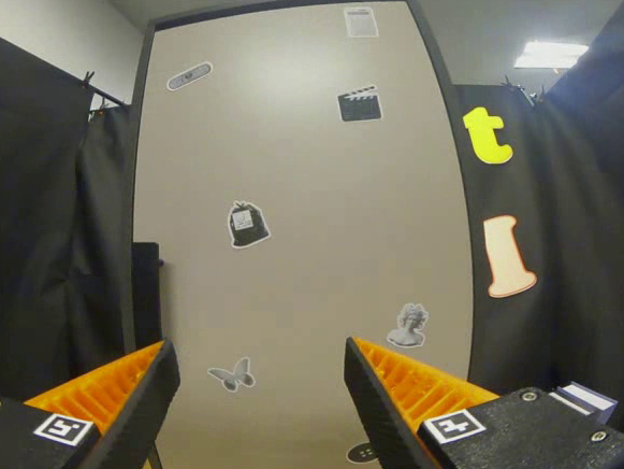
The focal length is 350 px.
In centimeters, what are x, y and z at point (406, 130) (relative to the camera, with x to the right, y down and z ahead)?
(10.0, -11.7, 33.1)

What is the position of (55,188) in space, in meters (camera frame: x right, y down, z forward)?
(-0.882, -0.152, 0.946)

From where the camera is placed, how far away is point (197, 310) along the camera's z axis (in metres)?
0.331

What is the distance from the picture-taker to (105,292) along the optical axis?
35.87 inches

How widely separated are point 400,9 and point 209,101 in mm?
282

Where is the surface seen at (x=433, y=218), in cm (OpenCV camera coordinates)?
(11.9, -1.4, 32.3)

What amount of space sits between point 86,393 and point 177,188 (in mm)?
290

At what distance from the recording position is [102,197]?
98.2cm

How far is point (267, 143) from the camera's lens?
0.342 meters

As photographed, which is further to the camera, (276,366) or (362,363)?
(276,366)

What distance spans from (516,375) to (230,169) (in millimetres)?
1076

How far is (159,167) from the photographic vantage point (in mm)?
348

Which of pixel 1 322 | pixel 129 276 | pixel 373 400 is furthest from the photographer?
pixel 1 322

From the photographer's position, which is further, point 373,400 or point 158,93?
point 158,93

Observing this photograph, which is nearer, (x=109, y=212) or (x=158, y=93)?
(x=158, y=93)

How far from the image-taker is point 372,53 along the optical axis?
342 mm

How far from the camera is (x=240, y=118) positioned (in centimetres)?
34.7

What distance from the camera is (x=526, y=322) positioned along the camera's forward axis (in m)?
0.892

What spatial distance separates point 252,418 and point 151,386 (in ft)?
0.846

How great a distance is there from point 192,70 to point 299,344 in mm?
374

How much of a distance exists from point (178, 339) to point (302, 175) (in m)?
0.231

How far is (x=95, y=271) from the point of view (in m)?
0.923

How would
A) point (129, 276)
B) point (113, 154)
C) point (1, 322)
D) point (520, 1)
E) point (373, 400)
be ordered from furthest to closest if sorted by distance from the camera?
point (520, 1), point (113, 154), point (1, 322), point (129, 276), point (373, 400)
